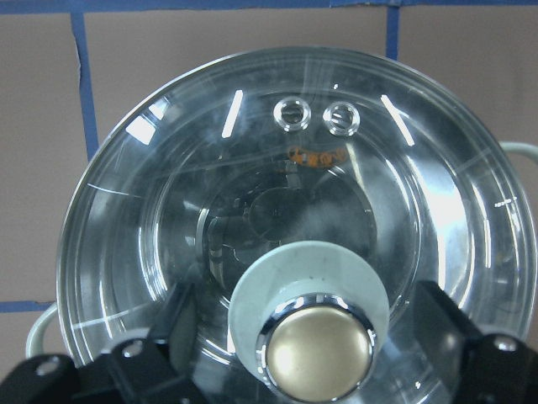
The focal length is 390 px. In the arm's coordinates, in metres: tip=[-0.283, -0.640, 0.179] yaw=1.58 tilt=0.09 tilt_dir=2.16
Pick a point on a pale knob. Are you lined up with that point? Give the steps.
Pale knob: at (315, 342)
Where the gripper would land: (304, 296)
Offset right in the image: about 0.002 m
Offset up in the image: about -0.008 m
Image right, in the arm's axes = (cos(yaw), sin(yaw)) = (cos(1.58), sin(1.58)) = (-0.009, 1.000)
Image up, in the arm's axes = (-sin(yaw), cos(yaw)) = (-1.000, -0.009)
Move = offset right * image right + offset up * image up = 0.002 * (-0.009, 1.000) + (-0.008) * (-1.000, -0.009) = (0.008, 0.002) m
Target = tip + move = (-0.283, -0.640) + (0.008, 0.002) = (-0.275, -0.638) m
Distance to move = sqrt(0.008^2 + 0.002^2) = 0.008 m
Lined up (within 0.02 m)? 0.008 < 0.02, so yes
